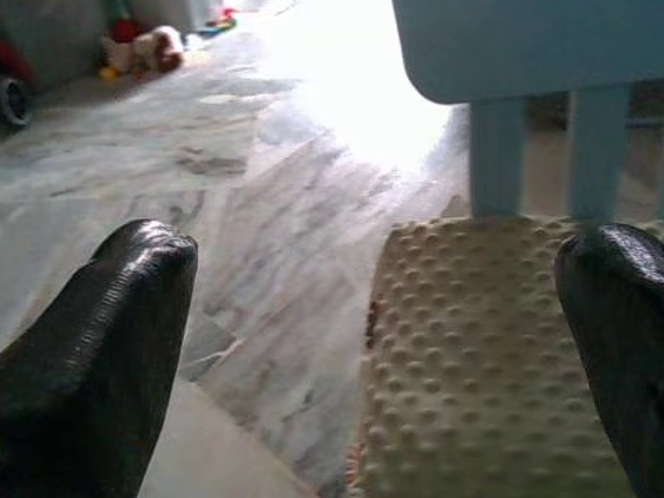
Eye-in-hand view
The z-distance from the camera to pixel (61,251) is 1054 mm.
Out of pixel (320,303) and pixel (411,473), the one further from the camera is pixel (320,303).
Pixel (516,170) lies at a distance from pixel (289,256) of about 555 mm.
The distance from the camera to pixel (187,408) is 818 mm.
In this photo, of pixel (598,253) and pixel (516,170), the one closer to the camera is pixel (598,253).
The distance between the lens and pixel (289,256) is 980 mm.
